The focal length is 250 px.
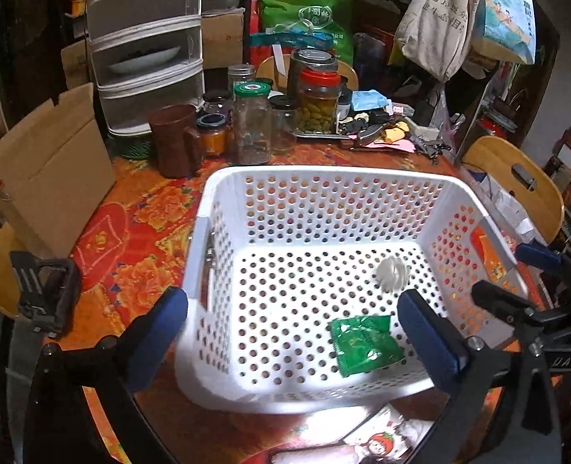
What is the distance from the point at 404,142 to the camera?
511mm

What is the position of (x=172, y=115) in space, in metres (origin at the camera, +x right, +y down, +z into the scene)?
(-0.200, -0.200, 0.367)

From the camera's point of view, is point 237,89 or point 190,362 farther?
point 237,89

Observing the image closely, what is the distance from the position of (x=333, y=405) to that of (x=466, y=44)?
0.917m

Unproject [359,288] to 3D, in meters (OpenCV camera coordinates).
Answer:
(0.090, 0.070, 0.289)

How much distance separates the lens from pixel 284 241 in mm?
315

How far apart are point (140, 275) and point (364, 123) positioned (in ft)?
1.719

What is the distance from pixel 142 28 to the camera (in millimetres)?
248

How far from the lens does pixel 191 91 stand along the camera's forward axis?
41.6 cm

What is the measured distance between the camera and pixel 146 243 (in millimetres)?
320

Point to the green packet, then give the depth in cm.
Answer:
(364,344), 23.1 cm

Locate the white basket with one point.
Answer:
(323, 176)

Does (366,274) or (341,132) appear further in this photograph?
(341,132)

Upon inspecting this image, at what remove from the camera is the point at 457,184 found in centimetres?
25.4

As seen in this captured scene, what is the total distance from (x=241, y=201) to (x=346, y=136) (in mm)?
349

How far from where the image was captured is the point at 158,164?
1.431ft

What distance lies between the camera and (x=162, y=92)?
1.209 ft

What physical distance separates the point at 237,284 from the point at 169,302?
7.33 inches

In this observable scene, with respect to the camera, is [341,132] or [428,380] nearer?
[428,380]
